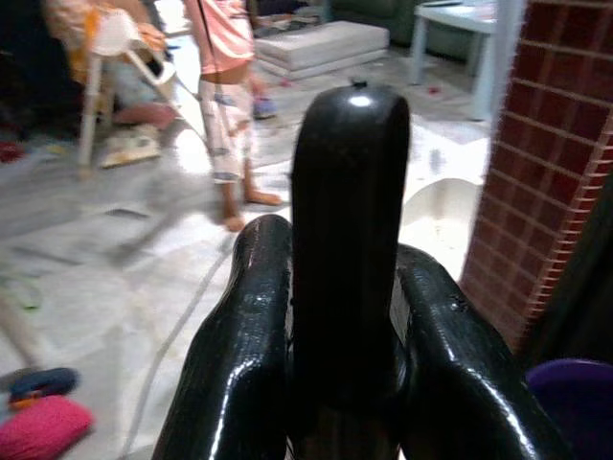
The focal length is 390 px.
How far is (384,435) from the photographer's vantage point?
65mm

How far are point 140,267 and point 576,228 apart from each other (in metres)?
1.176

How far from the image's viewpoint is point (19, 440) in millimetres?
825

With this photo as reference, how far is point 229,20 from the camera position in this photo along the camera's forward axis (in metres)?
1.104

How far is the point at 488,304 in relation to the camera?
0.780 m

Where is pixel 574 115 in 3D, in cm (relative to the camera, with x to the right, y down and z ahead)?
(34.6, -15.0, 50.6)

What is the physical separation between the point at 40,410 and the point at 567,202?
3.675ft

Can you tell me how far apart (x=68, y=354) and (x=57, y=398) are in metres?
0.147

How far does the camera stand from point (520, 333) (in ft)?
2.375

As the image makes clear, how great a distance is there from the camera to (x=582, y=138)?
1.656 ft

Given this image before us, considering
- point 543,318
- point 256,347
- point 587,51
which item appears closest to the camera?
point 256,347

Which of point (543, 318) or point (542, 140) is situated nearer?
point (542, 140)

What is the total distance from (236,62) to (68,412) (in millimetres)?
1012

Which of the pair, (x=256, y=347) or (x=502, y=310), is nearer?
(x=256, y=347)

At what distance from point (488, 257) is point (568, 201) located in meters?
0.208

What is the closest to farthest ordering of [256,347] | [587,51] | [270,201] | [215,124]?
[256,347]
[587,51]
[215,124]
[270,201]

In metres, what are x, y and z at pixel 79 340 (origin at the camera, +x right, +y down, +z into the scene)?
(-0.638, 0.307, 1.057)

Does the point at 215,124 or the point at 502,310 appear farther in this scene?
the point at 215,124

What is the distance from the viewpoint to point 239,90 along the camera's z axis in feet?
4.010

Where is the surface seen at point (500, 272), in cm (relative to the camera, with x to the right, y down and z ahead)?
(35.3, 8.1, 71.8)

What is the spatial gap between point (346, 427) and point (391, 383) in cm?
1.1

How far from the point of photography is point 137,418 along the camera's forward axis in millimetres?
897

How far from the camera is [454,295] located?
0.222 feet
